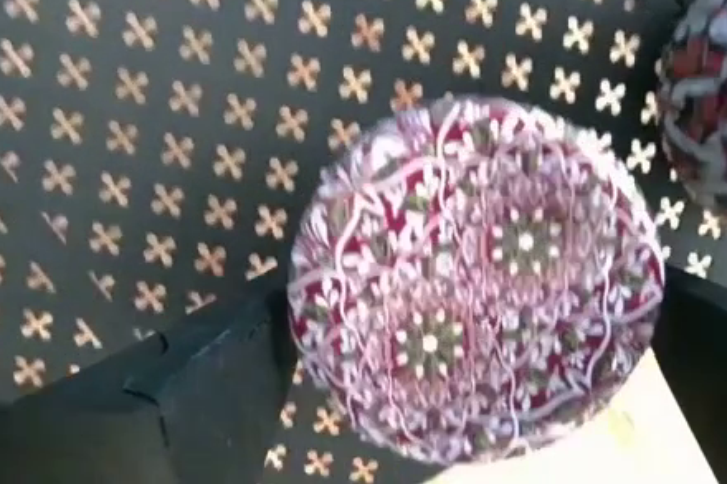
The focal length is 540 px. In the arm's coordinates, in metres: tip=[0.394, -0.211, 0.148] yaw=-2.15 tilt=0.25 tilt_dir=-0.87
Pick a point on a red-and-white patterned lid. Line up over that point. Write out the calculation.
Red-and-white patterned lid: pixel (473, 281)
Spot straight below the gripper: (485, 280)
Gap right in the image ≈ -0.006 m
Gap up in the image ≈ 0.008 m
Image right, in the arm's axes = (cos(yaw), sin(yaw)) = (cos(-2.15), sin(-2.15)) = (-0.547, -0.837)
Image up, in the arm's axes = (-sin(yaw), cos(yaw)) = (0.837, -0.547)
Move = gap right × image right + gap up × image up = -0.006 × (-0.547, -0.837) + 0.008 × (0.837, -0.547) = (0.010, 0.001) m
Goal = tip + move = (0.394, -0.211) + (0.010, 0.001) = (0.404, -0.210) m
Distance to move = √(0.010² + 0.001²) = 0.010 m
Already lined up (within 0.02 m)? 0.010 < 0.02, so yes
